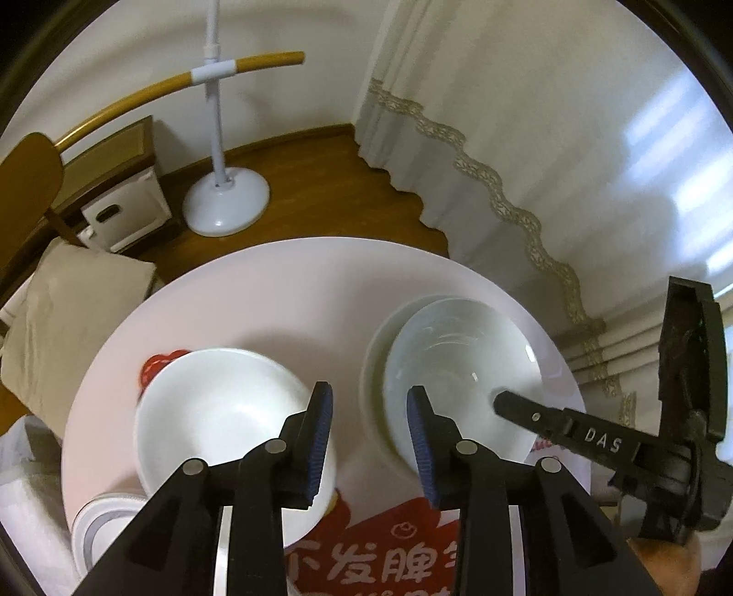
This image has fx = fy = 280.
how far the point at (270,208) from the round worktop at pixel (275,294)
Don't guess: give "none" if it isn't shown.
Answer: Around 1.002 m
Which one is farther, camera-wise: the point at (205,317) or the point at (599,361)?
Answer: The point at (599,361)
Which one is less deep in the scene, the point at (557,180) or the point at (174,424)?
Answer: The point at (174,424)
Point to a white bowl. Don't guess: give "none" if it isn't shown.
Answer: (220,413)
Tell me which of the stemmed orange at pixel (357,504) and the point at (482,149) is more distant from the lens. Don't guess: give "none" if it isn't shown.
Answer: none
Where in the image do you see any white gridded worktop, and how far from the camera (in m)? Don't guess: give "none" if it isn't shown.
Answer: none
